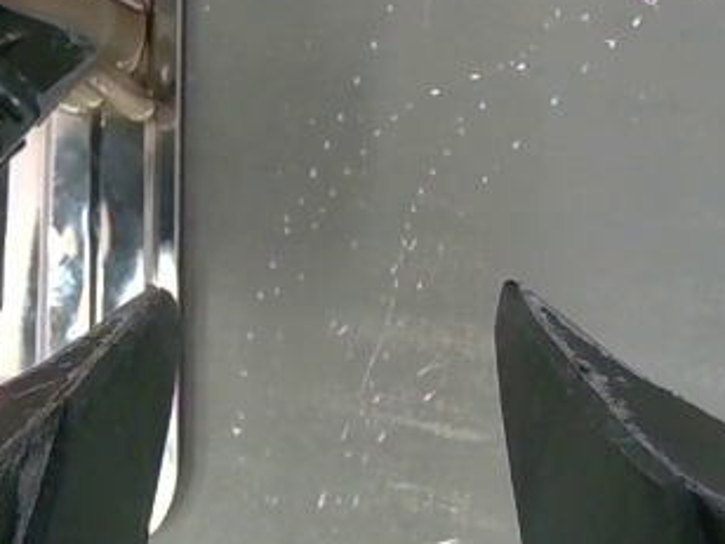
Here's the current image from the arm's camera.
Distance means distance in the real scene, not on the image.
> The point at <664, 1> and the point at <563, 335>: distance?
distance from the point at <664, 1> to the point at <563, 335> is roughly 0.242 m
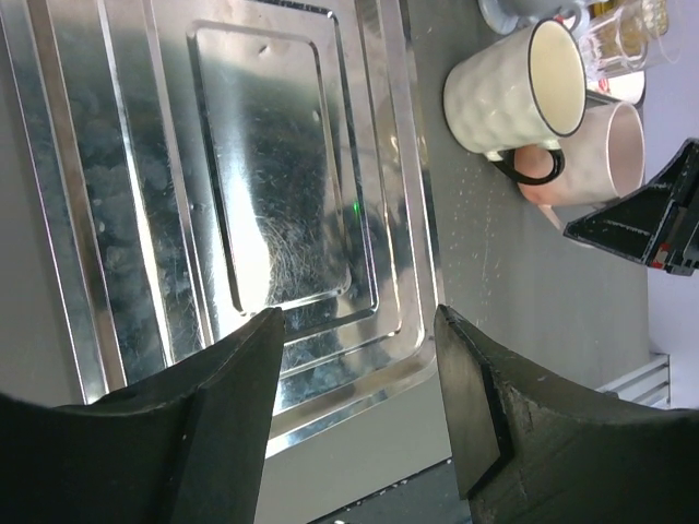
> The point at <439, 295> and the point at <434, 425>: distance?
distance from the point at <439, 295> to the point at <434, 425> is roughly 0.113 m
